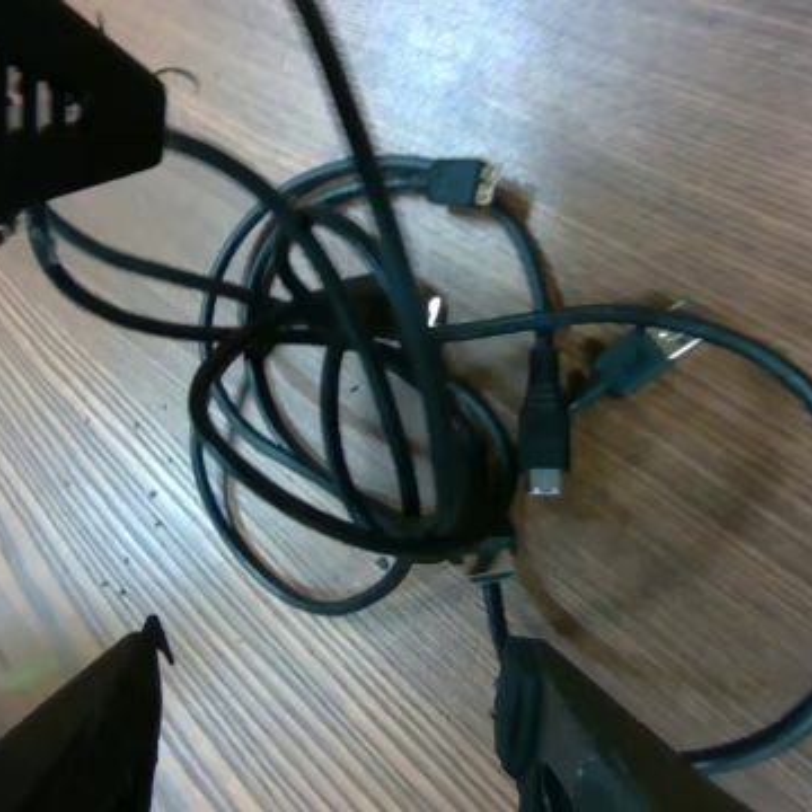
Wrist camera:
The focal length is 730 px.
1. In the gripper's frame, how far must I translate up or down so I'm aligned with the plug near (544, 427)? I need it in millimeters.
It's 26 millimeters down.
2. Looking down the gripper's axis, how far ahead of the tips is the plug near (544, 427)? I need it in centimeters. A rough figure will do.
Approx. 13 centimeters.
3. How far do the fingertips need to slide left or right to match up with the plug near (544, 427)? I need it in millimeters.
Roughly 61 millimeters to the right.
